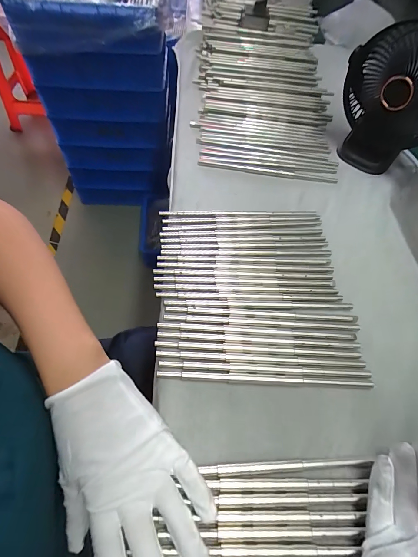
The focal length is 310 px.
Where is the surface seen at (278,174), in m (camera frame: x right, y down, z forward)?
(0.106, -0.159, 0.468)

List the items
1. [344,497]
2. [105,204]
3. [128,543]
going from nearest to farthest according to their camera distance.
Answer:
[128,543] → [344,497] → [105,204]

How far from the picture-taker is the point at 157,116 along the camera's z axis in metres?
1.07

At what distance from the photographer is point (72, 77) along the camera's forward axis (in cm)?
93.7

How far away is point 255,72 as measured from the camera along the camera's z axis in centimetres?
58.7

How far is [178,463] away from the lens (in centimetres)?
24.2

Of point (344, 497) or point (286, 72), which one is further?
point (286, 72)

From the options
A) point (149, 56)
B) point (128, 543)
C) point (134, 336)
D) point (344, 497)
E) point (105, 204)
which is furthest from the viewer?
point (105, 204)

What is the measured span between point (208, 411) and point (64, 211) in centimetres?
136.4

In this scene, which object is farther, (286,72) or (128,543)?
(286,72)

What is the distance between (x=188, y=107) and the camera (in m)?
0.55

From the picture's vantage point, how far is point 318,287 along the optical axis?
0.36 meters

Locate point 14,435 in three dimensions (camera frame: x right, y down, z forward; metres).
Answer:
(-0.130, 0.105, 0.207)

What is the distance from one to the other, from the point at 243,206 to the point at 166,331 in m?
0.20

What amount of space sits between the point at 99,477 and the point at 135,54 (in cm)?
103.4

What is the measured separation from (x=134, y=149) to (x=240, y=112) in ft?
2.44

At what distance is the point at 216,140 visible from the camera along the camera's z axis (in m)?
0.50

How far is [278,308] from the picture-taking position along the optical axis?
1.121 ft

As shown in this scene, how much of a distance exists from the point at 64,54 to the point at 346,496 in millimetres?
1170

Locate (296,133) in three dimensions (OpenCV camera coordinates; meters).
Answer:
(0.148, -0.244, 0.512)

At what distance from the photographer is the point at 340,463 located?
0.878 feet

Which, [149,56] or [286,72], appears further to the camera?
[149,56]

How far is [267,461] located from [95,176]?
4.106 ft
